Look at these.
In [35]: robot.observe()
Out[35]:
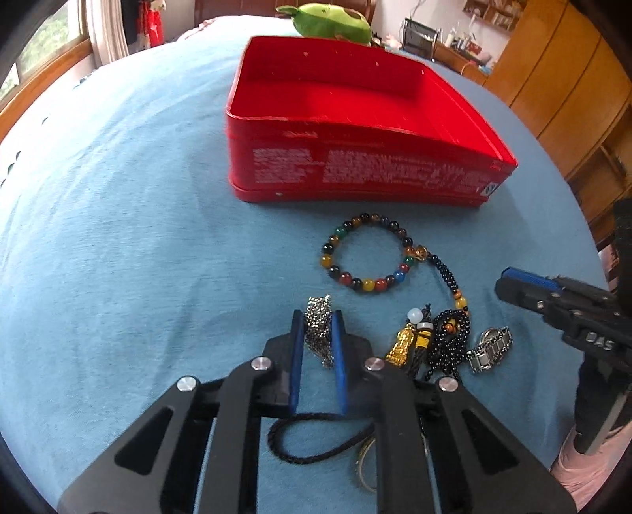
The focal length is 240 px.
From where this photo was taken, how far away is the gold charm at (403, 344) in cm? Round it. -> roughly 11 cm
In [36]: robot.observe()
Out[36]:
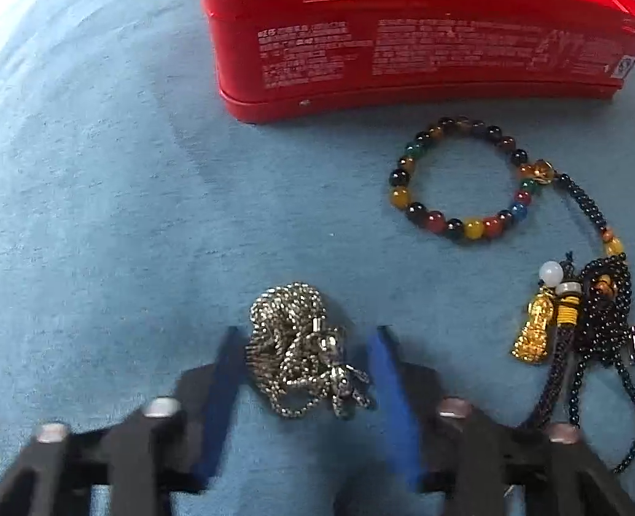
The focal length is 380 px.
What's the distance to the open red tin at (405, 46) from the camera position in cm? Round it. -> roughly 13 cm
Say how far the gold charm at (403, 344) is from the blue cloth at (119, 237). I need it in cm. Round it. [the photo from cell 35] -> roughly 17 cm
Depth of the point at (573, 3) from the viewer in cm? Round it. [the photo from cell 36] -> roughly 11 cm
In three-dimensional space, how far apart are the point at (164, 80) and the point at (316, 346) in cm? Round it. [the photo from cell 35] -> roughly 33 cm
